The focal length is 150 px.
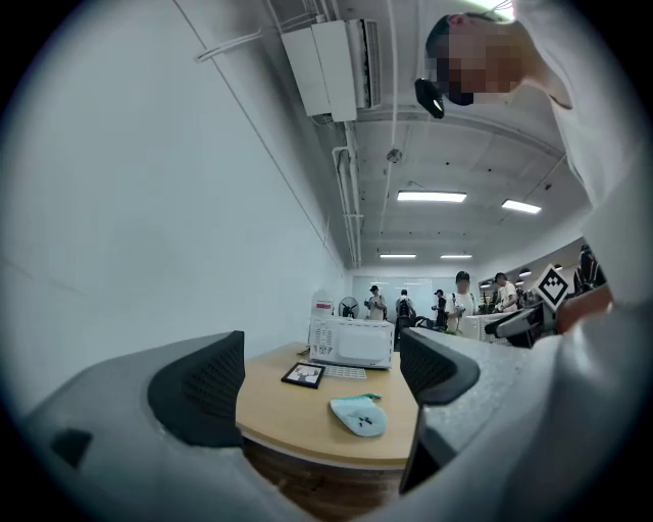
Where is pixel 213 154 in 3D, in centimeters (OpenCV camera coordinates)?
(-56.2, -51.4, 57.9)

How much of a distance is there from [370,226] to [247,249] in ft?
15.02

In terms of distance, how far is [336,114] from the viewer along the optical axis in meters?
1.25

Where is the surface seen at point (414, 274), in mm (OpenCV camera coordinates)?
(3102, 621, 4969)

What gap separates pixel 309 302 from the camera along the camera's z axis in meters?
2.04

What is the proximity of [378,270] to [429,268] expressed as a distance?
1861 mm

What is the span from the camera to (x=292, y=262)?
151.9cm

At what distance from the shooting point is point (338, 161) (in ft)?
6.01

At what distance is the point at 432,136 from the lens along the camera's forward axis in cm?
184.6

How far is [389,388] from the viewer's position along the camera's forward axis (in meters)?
0.49

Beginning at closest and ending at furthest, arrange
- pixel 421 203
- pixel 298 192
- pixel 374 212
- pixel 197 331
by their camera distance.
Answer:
1. pixel 197 331
2. pixel 298 192
3. pixel 421 203
4. pixel 374 212

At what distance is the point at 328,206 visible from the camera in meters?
3.04

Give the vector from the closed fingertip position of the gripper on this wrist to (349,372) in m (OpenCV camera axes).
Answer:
(0.107, 0.532, 0.556)

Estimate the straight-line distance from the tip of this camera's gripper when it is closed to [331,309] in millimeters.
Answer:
2103

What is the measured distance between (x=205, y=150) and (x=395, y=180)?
11.225 feet

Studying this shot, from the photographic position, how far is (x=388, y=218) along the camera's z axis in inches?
171.58

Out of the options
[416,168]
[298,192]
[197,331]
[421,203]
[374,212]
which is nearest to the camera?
[197,331]

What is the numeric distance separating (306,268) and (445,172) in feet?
10.88

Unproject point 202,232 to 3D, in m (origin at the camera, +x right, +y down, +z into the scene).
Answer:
(-0.564, -0.110, 0.585)

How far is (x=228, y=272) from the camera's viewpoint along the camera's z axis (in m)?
0.74

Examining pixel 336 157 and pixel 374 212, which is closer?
pixel 336 157

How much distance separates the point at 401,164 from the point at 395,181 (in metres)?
0.48

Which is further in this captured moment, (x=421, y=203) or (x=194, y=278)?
(x=421, y=203)

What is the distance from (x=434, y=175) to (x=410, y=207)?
1180mm

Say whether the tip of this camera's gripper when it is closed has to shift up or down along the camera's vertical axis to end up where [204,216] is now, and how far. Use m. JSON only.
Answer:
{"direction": "up", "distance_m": 0.241}

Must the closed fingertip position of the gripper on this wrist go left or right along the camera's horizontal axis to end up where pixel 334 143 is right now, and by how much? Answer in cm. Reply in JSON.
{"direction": "right", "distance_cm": 11.7}

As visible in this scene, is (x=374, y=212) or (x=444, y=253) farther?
(x=444, y=253)
